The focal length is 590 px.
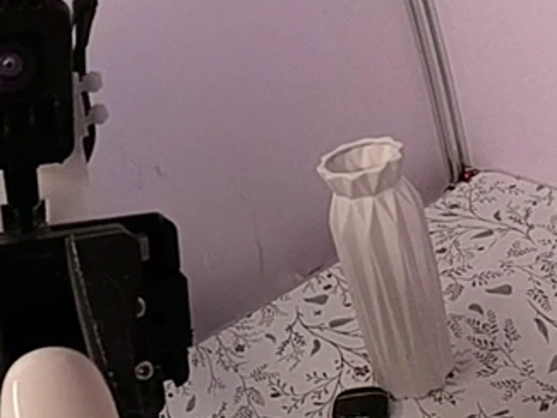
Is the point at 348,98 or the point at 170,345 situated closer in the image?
the point at 170,345

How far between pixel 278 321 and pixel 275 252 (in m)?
0.134

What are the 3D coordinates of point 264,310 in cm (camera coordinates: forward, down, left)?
(73.9, 13.0, 1.7)

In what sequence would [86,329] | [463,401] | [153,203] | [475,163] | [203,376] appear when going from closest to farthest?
[86,329] → [463,401] → [203,376] → [153,203] → [475,163]

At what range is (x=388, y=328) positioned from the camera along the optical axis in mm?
492

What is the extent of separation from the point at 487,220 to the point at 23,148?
692 millimetres

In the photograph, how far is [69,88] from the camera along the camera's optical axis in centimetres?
15.2

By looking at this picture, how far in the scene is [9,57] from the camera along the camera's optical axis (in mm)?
140

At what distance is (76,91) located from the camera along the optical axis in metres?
0.159

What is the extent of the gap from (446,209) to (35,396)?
0.772 metres

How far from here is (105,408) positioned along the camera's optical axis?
0.095 metres

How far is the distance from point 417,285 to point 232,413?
0.825 feet

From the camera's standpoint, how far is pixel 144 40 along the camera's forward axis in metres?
0.660

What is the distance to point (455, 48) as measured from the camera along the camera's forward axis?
0.818m

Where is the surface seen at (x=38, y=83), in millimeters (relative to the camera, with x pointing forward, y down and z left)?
(147, -35, 65)

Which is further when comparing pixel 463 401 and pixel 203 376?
pixel 203 376

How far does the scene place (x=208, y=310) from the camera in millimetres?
792

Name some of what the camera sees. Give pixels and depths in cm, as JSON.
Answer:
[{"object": "white ribbed vase", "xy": [384, 259], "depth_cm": 45.9}]
